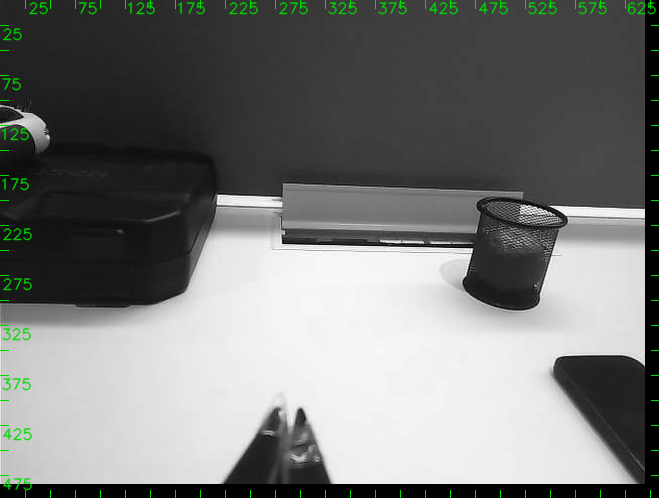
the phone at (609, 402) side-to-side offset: 218 mm to the right
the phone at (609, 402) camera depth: 348 mm
